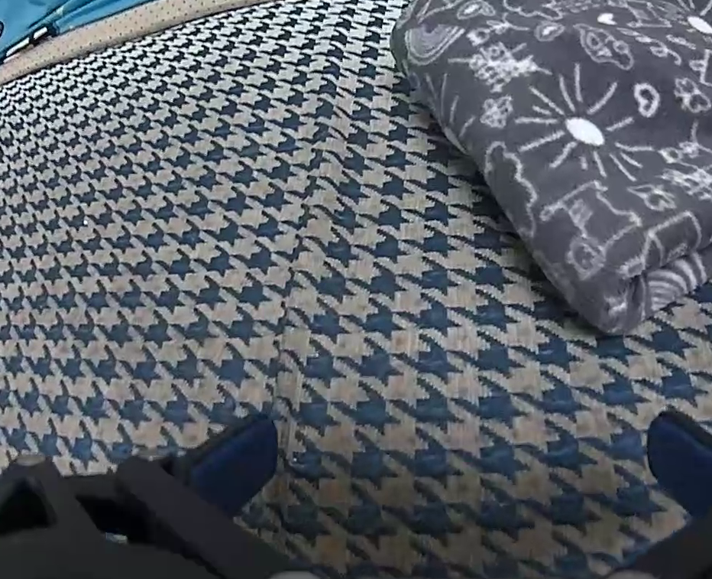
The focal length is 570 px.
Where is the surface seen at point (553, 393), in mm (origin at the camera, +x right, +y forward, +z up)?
(76, 210, -41)

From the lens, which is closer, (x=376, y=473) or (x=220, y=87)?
(x=376, y=473)

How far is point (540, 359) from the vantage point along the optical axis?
8.72 inches

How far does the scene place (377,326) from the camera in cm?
25.1

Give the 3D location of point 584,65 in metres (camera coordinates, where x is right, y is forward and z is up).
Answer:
(0.099, 0.228, 0.102)

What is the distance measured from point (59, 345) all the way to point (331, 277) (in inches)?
6.29

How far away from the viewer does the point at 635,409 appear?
0.20 meters

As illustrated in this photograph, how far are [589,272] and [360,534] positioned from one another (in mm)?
124

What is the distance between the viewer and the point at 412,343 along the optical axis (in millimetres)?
241

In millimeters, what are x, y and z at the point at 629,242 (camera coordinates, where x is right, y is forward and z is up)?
(92, 179, 16)

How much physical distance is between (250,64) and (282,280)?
0.700 feet

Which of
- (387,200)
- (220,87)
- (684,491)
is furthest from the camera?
(220,87)

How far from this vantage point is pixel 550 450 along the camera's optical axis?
19.7 cm

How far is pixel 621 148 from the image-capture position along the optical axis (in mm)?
215

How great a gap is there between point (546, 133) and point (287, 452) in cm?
16.5

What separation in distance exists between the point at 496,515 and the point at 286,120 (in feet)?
0.90

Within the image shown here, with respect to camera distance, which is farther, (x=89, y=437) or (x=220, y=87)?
(x=220, y=87)

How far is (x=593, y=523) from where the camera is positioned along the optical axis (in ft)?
0.58

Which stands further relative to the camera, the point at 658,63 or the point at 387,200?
the point at 387,200

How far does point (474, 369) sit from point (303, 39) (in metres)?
0.31

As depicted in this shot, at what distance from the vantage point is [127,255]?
321mm

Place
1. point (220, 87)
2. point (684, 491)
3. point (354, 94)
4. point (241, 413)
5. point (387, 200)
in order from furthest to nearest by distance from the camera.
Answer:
point (220, 87) > point (354, 94) > point (387, 200) > point (241, 413) > point (684, 491)

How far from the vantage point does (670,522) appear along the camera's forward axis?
167mm
